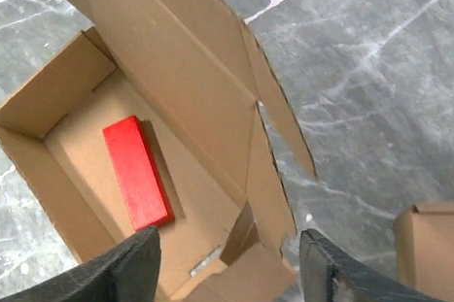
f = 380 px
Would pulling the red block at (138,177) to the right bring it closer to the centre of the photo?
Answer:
Yes.
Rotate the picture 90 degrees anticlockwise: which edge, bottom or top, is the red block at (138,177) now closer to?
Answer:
Bottom.
